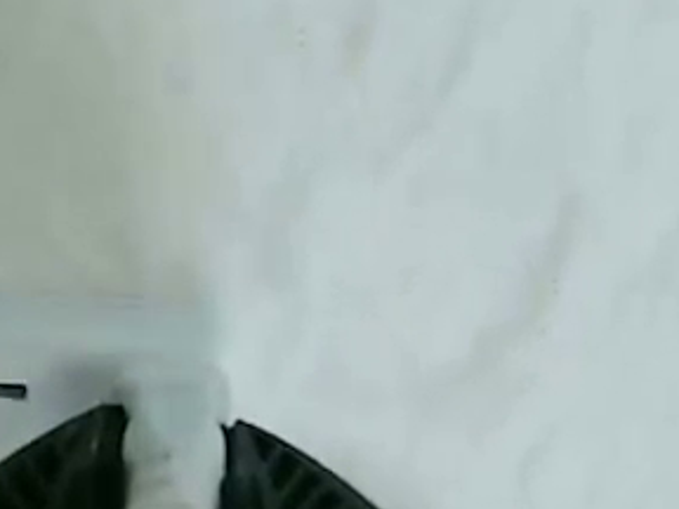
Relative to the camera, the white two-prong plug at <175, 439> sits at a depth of 129 millimeters.
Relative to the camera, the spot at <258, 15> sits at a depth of 154 millimeters.
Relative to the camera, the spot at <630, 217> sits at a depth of 165 millimeters.
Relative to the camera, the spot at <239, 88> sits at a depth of 155 millimeters.
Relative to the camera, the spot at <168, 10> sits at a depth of 152 millimeters.
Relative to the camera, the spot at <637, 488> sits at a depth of 170 millimeters.
